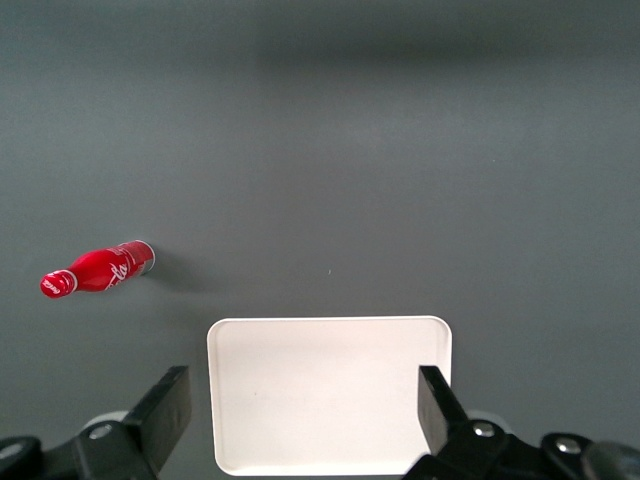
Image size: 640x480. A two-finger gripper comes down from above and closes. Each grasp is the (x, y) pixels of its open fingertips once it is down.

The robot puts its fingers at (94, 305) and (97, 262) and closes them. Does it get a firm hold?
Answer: No

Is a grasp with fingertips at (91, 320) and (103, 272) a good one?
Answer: No

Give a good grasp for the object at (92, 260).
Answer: [[44, 265], [97, 296]]

